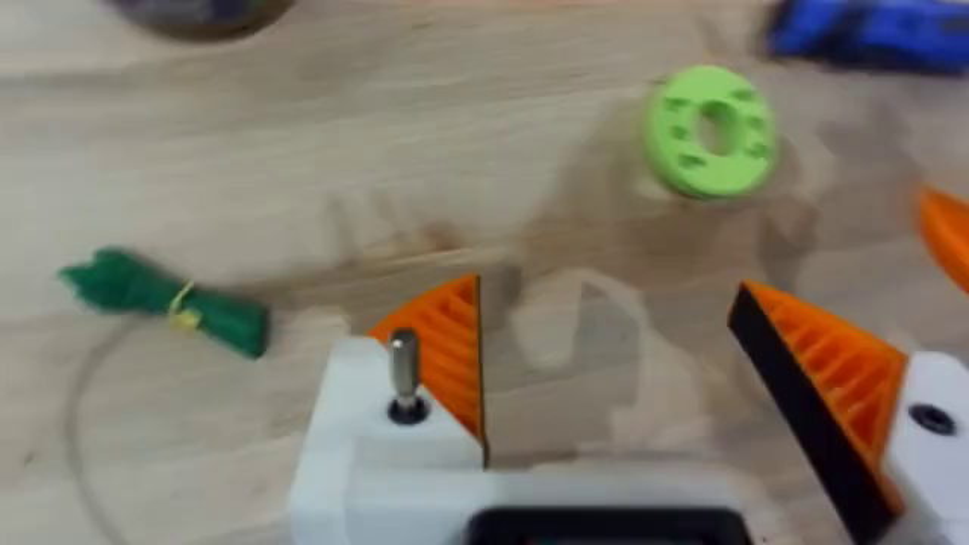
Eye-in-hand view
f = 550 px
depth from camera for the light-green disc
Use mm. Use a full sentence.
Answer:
The estimated depth of the light-green disc from the camera is 389 millimetres.
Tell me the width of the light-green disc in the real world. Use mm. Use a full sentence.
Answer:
From the image, the width of the light-green disc is estimated at 91 millimetres.
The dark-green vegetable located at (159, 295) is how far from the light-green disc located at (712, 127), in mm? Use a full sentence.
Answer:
The Euclidean distance from the light-green disc to the dark-green vegetable measures 366 millimetres.
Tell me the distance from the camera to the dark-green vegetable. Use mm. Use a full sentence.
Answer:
From the viewpoint of this photo, the dark-green vegetable is 289 millimetres away.
